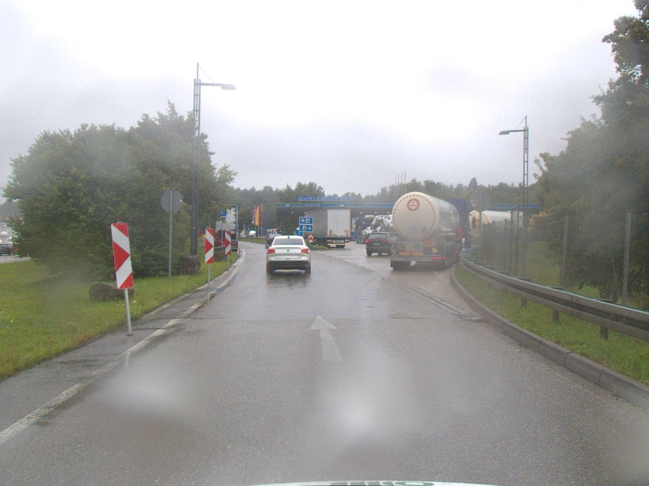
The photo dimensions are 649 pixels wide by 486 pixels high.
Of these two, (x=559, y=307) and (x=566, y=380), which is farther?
(x=559, y=307)

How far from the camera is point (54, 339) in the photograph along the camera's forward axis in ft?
30.0

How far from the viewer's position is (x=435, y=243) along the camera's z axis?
1168 inches

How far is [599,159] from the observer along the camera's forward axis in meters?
14.8

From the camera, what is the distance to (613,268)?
29.6m

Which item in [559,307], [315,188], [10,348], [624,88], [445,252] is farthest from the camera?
[315,188]

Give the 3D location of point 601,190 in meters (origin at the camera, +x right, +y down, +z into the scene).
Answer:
(6.99, -1.28, 16.26)

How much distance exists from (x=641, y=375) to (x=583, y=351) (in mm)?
1504

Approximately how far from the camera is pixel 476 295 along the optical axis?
15606 mm

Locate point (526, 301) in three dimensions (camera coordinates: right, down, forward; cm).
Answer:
(399, 110, 1280)

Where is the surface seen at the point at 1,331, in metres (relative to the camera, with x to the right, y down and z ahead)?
(-4.54, 1.19, 9.39)

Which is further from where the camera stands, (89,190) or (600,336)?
(89,190)

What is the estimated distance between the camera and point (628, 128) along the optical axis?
16380mm

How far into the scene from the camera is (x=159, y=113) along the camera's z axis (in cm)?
5130

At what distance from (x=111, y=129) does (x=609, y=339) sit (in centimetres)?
2044

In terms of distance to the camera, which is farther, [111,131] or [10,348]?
[111,131]

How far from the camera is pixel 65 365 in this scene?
27.3ft

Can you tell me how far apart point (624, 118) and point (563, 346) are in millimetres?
9462

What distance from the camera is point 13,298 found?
15.6m

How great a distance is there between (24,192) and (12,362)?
640 inches

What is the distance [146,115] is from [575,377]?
47802mm

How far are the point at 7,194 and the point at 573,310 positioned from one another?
63.3 ft

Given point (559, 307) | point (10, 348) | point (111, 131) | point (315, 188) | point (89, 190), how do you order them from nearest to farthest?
point (10, 348)
point (559, 307)
point (89, 190)
point (111, 131)
point (315, 188)
